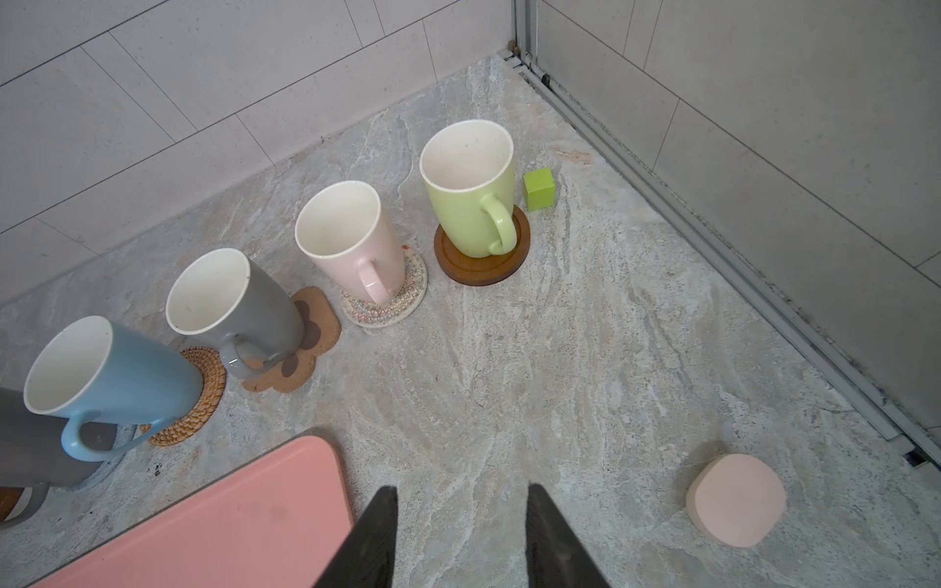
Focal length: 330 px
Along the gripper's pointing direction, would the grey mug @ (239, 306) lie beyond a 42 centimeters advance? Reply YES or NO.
NO

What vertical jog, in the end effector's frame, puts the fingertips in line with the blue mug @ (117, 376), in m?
0.085 meters down

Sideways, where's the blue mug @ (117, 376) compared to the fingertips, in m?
0.295 meters to the left

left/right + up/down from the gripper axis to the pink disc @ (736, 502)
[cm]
18.7 centimeters to the right, 11.6 centimeters down

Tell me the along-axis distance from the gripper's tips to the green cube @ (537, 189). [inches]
~12.4 inches

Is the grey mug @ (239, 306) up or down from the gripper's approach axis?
down

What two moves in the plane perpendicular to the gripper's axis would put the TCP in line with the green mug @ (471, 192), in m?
0.010 meters to the right, 0.049 meters up

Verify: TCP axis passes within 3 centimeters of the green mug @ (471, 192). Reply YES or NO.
NO

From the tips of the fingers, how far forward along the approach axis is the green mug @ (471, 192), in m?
~0.221 meters

